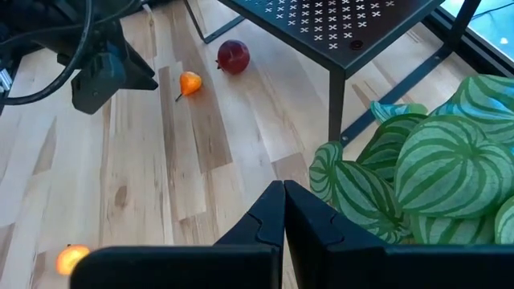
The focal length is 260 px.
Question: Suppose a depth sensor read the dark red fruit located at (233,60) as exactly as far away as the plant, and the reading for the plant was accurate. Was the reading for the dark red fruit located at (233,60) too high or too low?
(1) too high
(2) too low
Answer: (2)

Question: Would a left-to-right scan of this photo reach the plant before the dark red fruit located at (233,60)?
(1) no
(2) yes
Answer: (1)

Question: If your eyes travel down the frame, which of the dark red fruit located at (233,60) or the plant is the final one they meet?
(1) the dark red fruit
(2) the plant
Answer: (2)

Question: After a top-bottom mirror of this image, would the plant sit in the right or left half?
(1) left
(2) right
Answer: (2)

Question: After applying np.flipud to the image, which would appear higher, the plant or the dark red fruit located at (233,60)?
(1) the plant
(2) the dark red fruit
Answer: (1)

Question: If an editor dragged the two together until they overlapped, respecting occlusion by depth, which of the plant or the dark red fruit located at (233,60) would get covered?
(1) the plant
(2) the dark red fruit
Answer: (2)

